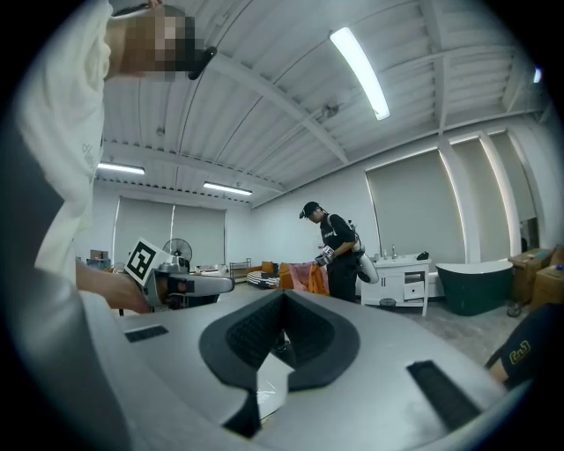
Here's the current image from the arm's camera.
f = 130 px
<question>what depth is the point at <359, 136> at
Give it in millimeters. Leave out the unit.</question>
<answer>1962</answer>
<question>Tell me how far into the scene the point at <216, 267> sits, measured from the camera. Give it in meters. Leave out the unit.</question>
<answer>4.189</answer>
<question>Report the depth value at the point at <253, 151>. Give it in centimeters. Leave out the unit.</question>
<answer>231.9</answer>
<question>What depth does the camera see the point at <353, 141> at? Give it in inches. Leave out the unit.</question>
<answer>82.6</answer>
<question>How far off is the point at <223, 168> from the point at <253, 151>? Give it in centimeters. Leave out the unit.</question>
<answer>84.9</answer>
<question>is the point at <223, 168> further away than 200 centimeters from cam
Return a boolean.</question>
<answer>true</answer>
